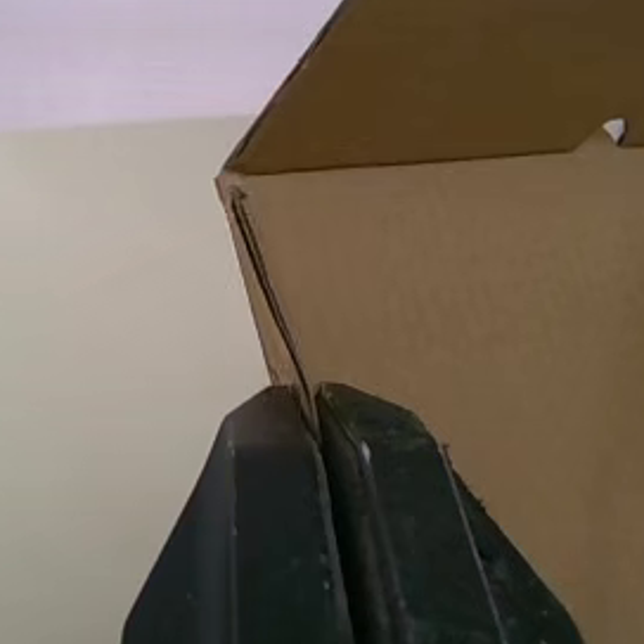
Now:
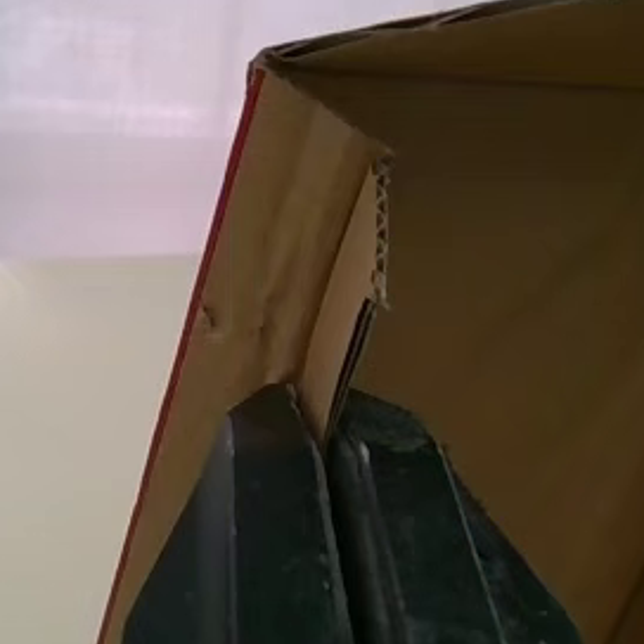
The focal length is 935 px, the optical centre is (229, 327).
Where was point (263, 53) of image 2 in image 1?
moved
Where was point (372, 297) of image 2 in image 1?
moved
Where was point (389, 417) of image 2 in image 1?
on the gripper
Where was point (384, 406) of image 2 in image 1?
on the gripper
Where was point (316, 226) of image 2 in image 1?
moved
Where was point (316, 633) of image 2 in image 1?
on the gripper
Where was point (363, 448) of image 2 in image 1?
on the gripper
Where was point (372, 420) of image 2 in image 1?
on the gripper
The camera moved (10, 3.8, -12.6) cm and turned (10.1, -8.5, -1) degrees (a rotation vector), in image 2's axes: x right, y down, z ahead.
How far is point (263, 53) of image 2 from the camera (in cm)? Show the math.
Match in image 1: it moved, so can't triangulate
Depth by eye: about 10.0 cm
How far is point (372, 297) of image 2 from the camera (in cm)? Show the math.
Match in image 1: it moved, so can't triangulate
Depth by eye: about 8.4 cm
